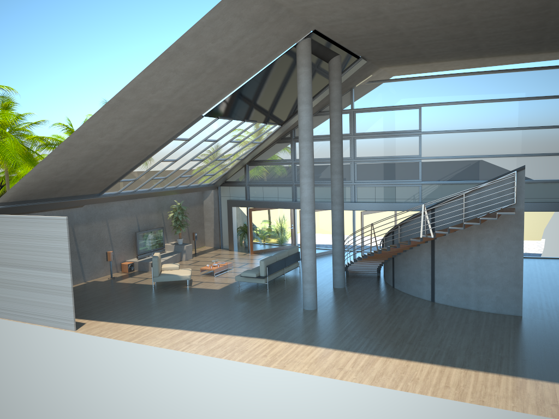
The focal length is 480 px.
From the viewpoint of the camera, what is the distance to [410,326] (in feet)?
36.8

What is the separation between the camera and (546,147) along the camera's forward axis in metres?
16.0

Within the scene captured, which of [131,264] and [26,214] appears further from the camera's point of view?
[131,264]

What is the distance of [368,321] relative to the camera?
11658mm

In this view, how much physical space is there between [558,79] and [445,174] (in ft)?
15.1

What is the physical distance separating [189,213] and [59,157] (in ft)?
33.6

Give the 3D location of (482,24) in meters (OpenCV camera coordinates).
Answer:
(5.04, -4.58, 12.00)

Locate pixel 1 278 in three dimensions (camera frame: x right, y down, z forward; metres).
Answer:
(-7.27, 1.80, 12.65)

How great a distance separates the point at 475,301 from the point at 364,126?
811 cm

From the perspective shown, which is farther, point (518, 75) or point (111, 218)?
point (111, 218)

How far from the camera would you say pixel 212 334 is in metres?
11.1

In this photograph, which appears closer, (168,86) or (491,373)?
(491,373)

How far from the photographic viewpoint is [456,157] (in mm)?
16835

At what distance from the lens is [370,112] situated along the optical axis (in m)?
17.8

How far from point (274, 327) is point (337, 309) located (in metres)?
2.04

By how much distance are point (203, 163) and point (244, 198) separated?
3776 mm

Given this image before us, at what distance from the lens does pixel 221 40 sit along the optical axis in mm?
10240

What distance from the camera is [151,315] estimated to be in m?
12.7

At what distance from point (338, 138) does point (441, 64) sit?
18.3 ft

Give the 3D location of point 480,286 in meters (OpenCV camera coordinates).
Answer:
(5.02, 1.91, 12.09)

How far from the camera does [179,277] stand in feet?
50.5

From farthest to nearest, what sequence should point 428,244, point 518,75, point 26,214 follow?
point 518,75, point 26,214, point 428,244

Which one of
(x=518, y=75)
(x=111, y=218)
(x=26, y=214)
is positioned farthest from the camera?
(x=111, y=218)
